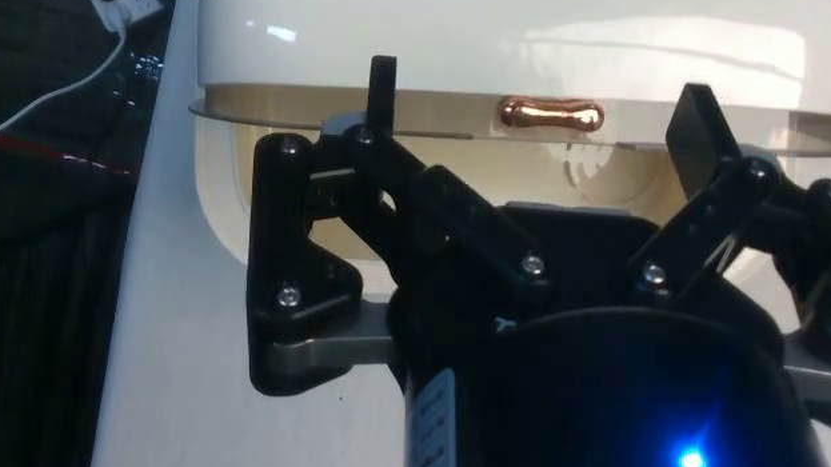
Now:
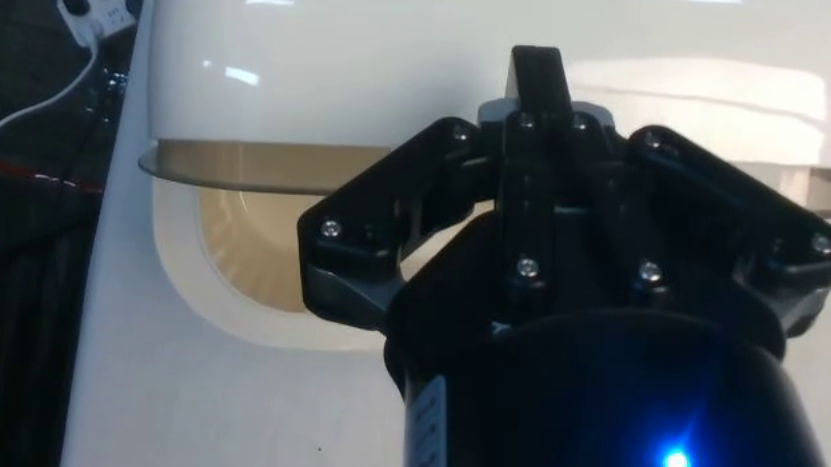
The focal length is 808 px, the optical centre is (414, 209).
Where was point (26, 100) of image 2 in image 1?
[56, 83]
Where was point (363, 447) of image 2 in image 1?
[382, 395]
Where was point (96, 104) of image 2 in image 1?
[123, 88]
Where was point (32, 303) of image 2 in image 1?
[63, 277]
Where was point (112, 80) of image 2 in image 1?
[139, 64]
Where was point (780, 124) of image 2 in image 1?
[761, 74]
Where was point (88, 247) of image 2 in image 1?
[117, 223]
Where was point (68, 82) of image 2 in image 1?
[97, 65]
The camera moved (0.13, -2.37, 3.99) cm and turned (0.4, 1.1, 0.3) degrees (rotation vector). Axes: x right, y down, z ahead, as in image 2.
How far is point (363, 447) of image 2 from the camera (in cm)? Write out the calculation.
Same point in image 1: (382, 395)
Lens distortion: small
Without the rotation = (382, 395) rotated by (-0.4, -1.1, -0.3) degrees = (367, 401)
Shift in y = 401 - 447 = -46 px
Pixels from centre = 401 - 209 = 192 px
Depth = (focal length × move down - pixels from centre × move ahead) / shift = (808 × (-2.37) - 192 × 3.99) / (-46) = (-1914.96 - 766.08) / (-46) = -2681.04 / (-46) = 58.3 cm
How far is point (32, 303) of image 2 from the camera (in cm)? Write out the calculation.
Same point in image 1: (63, 277)
Lens distortion: small
Without the rotation = (63, 277) rotated by (-0.4, -1.1, -0.3) degrees = (45, 285)
Shift in y = 285 - 303 = -18 px
Pixels from centre = 285 - 209 = 76 px
Depth = (focal length × move down - pixels from centre × move ahead) / shift = (808 × (-2.37) - 76 × 3.99) / (-18) = (-1914.96 - 303.24) / (-18) = -2218.2 / (-18) = 123.2 cm
